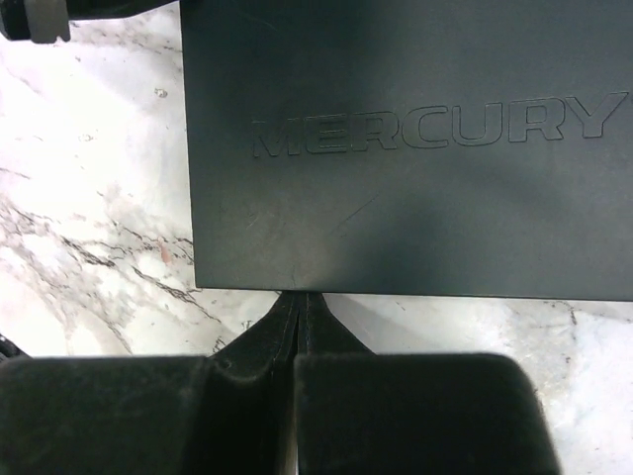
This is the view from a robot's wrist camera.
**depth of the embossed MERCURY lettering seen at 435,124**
110 millimetres, roughly.

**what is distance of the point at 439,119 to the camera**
It's roughly 110 millimetres from the lens.

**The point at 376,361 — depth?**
It's about 34 millimetres away.

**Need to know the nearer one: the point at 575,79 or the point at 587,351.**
The point at 575,79 is closer to the camera.

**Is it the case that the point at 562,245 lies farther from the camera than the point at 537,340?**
No.

